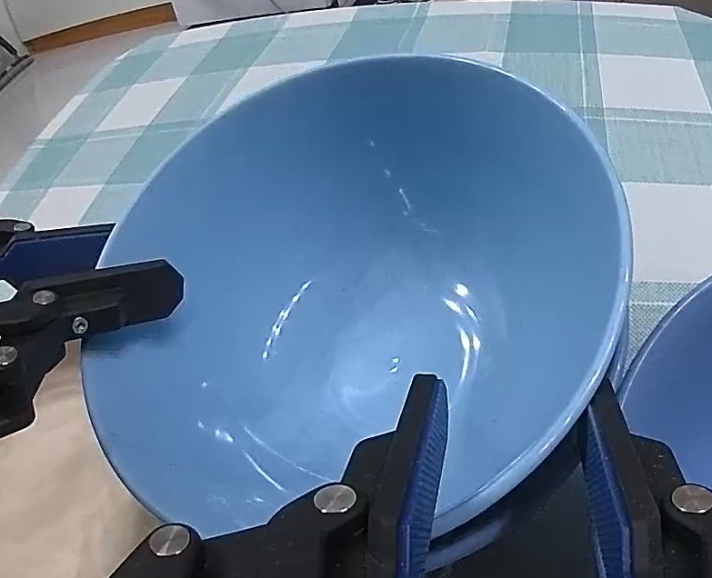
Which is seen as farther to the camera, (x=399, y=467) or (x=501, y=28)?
(x=501, y=28)

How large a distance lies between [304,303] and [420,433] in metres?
0.127

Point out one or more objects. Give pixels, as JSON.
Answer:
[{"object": "beige plate", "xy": [29, 547]}]

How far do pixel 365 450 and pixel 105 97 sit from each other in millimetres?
555

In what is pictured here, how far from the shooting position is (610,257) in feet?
0.408

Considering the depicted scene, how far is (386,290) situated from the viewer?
0.217 m

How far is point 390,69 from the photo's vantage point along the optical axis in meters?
0.190

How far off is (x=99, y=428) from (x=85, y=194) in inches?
12.83

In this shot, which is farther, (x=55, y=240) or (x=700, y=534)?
(x=55, y=240)

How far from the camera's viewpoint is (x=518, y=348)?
171 mm

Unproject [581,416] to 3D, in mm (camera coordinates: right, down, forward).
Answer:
(46, 27, 107)

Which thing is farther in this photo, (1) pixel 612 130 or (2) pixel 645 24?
(2) pixel 645 24

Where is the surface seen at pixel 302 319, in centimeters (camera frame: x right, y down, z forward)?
(-2.1, 1.2, 22.0)

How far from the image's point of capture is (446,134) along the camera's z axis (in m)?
0.191

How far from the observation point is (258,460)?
0.590 ft

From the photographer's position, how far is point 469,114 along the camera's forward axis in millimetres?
181

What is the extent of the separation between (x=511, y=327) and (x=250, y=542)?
0.122 metres

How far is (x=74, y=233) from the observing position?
177 mm
